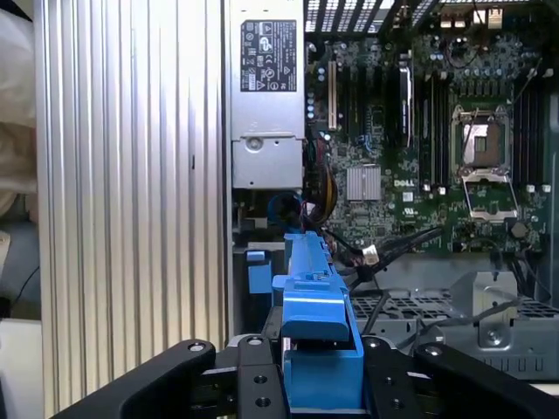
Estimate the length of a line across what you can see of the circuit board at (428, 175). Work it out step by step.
Actual span: about 27.6 cm
Edge pixels: (425, 36), (430, 251)
Span in the image = sqrt((430 - 425)^2 + (251 - 36)^2) = 215 px
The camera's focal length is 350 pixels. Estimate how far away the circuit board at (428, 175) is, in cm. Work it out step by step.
Depth = focal length * actual span / span in the image = 350 * 27.6 / 215 = 44.9 cm
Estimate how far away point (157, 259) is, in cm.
47.7
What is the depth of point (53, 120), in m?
0.47
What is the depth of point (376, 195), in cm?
44.4
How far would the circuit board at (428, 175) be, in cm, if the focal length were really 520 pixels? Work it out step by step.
Depth = focal length * actual span / span in the image = 520 * 27.6 / 215 = 66.8 cm
